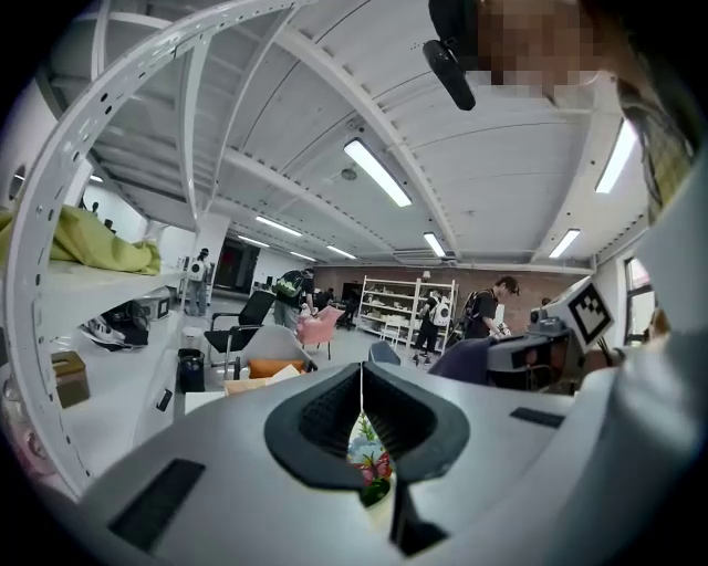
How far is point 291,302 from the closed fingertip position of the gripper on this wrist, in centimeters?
247.5

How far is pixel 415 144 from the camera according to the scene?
1517mm

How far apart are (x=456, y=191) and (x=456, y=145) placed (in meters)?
0.842

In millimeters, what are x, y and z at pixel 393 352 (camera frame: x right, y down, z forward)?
(291, 559, 1280)

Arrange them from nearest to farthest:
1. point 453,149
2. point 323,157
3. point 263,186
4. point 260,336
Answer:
1. point 260,336
2. point 453,149
3. point 323,157
4. point 263,186

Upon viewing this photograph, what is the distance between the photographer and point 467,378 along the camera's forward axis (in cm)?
15.5

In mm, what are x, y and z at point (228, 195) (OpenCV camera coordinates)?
(-3102, -2128, 3173)

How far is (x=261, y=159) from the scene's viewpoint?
2060mm

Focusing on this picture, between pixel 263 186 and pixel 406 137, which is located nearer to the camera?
pixel 406 137

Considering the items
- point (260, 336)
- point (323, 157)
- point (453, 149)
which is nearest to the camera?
point (260, 336)

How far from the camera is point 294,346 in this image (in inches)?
44.44

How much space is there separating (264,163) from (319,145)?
1070 millimetres

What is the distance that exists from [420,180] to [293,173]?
1988mm

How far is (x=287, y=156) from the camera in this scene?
199.9cm

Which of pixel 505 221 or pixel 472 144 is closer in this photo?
pixel 472 144

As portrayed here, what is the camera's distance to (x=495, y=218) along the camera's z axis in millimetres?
2348

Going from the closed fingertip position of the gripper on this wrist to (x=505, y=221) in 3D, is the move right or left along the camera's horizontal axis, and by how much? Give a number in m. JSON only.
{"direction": "right", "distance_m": 2.636}

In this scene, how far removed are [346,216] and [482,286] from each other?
12.834 feet

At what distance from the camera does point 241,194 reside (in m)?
3.108

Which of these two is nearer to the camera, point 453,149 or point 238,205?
point 453,149

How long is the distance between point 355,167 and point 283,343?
236.0 cm

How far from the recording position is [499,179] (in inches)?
61.72

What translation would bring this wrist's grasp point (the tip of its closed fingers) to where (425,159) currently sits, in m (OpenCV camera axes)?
(0.829, -1.576, 1.592)

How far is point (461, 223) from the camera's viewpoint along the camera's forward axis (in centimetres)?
285.7

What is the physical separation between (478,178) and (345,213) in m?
2.589

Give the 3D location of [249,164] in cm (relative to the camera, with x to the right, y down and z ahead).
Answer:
(-165.7, -183.6, 199.1)

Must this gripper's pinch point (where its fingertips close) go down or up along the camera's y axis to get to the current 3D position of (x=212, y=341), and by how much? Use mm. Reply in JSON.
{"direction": "down", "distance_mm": 516}
